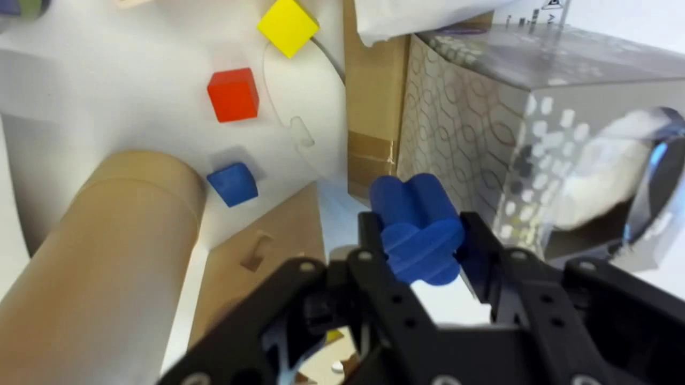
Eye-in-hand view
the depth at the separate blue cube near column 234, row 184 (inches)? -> The camera is 13.0 inches from the separate blue cube near column 234, row 184.
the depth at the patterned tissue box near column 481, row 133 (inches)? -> The camera is 7.0 inches from the patterned tissue box near column 481, row 133.
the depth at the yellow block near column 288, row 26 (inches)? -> The camera is 10.4 inches from the yellow block near column 288, row 26.
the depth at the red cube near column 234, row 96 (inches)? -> The camera is 10.9 inches from the red cube near column 234, row 96.
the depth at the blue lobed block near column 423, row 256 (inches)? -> The camera is 6.1 inches from the blue lobed block near column 423, row 256.
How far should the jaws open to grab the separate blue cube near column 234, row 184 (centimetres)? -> I'd put it at 3.3 centimetres.
